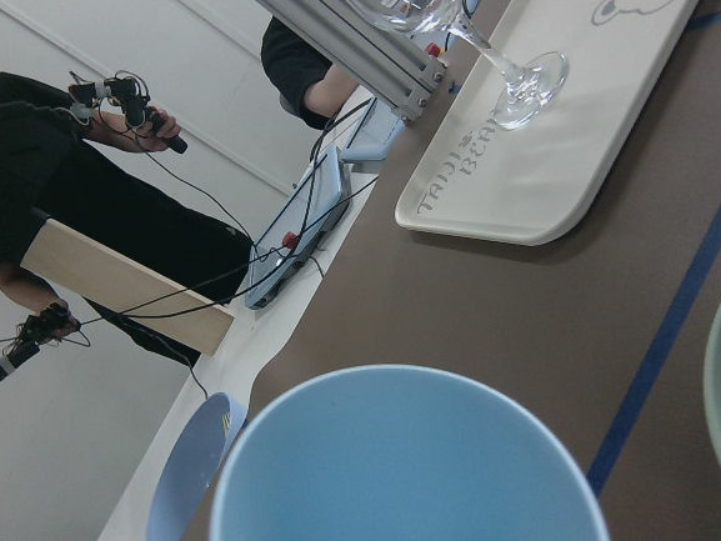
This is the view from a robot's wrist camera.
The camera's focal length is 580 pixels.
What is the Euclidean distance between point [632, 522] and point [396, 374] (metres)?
0.130

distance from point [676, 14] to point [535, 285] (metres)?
0.182

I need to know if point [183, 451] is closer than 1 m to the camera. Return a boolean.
true

